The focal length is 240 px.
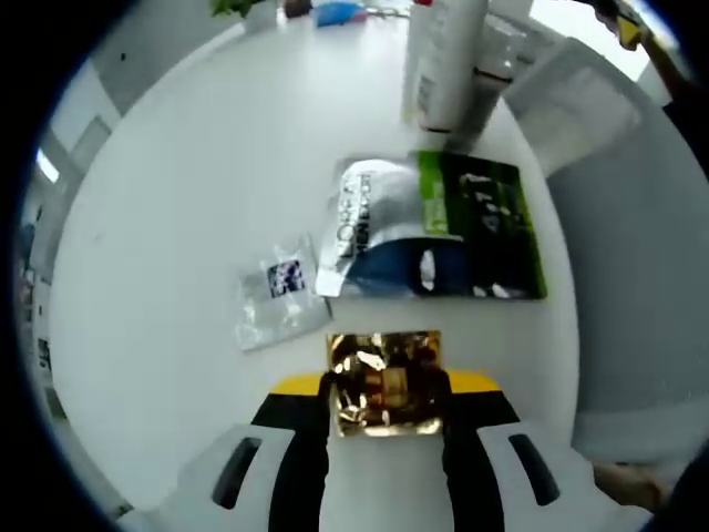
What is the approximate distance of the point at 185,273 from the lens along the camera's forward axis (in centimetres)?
13.9

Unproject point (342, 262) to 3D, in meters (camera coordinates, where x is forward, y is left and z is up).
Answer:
(0.142, 0.021, 0.007)

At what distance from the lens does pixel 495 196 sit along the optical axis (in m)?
0.158

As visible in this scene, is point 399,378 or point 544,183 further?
point 544,183

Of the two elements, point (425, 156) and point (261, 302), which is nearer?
point (261, 302)

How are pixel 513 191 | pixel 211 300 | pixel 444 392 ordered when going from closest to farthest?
pixel 444 392 → pixel 211 300 → pixel 513 191

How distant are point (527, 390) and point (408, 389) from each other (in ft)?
0.287

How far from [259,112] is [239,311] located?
0.217 meters

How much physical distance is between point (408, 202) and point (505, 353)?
0.120m

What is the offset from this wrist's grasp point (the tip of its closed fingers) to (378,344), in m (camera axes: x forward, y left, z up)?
(0.004, -0.003, 0.011)

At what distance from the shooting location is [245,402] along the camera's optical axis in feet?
0.379

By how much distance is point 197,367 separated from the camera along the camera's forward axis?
0.119 metres

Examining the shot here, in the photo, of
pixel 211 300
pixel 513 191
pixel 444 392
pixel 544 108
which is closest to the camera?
pixel 444 392

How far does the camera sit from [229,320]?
0.131 m

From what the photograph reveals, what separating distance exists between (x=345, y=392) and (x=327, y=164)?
0.160 m

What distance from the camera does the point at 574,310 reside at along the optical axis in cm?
13.7

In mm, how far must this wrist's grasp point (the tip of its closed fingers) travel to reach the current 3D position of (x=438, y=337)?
39

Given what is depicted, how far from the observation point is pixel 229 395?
0.381 feet

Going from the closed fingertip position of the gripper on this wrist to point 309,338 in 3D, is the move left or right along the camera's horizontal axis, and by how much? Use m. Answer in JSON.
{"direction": "left", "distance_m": 0.037}

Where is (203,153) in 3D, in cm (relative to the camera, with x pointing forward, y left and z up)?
(17.6, 18.7, 12.8)

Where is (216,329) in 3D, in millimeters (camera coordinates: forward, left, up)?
(128, 109, -38)

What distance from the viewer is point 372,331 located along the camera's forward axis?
13.2 centimetres

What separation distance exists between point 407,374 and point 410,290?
4.8 centimetres

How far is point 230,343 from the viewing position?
0.415 ft

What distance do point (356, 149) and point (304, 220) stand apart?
75mm

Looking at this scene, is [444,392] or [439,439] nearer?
[444,392]

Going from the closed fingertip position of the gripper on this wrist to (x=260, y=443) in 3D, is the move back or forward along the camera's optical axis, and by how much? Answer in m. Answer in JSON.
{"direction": "back", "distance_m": 0.073}
